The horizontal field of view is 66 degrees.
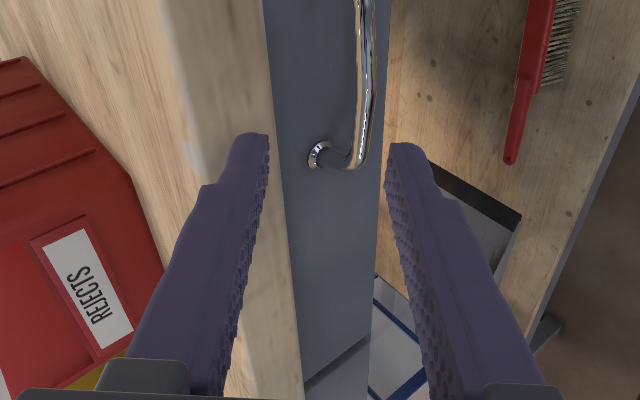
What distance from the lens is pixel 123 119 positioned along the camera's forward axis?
0.250m

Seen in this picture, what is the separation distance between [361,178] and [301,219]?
0.056 meters

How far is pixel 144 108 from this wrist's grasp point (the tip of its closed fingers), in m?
0.091

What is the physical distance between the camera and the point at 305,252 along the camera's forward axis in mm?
361

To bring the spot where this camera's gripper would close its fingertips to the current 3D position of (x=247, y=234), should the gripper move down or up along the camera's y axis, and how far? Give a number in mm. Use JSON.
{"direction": "down", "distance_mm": 21}

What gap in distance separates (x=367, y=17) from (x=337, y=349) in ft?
1.123

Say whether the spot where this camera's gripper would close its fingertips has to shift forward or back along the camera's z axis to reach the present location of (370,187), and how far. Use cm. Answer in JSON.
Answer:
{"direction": "forward", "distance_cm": 20.5}

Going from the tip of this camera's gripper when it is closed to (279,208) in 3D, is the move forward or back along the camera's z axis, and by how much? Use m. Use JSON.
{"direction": "forward", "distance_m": 0.062}

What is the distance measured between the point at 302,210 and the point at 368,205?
0.231 feet

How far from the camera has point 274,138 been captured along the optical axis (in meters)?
0.205

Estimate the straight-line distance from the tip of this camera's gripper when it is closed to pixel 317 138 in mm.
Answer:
141

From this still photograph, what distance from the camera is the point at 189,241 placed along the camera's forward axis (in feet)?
0.349

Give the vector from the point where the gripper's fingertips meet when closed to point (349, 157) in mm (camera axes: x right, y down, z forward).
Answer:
(14, -11, 113)

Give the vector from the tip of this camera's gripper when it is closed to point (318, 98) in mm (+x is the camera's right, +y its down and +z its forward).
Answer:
(-4, -46, 122)

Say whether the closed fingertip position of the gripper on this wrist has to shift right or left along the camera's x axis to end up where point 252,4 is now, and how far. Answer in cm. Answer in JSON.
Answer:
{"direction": "left", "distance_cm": 2.5}

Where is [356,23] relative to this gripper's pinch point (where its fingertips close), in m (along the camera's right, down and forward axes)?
(0.014, -0.067, 0.058)

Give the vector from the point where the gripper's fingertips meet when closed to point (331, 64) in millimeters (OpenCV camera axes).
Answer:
(4, -64, 115)

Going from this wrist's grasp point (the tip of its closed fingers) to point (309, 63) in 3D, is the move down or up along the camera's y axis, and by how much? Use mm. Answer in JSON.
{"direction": "up", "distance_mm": 62}

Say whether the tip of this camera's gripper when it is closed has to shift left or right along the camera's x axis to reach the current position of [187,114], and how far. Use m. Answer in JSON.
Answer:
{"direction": "left", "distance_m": 0.049}

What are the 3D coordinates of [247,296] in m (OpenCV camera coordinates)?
(-0.036, 0.048, 0.248)
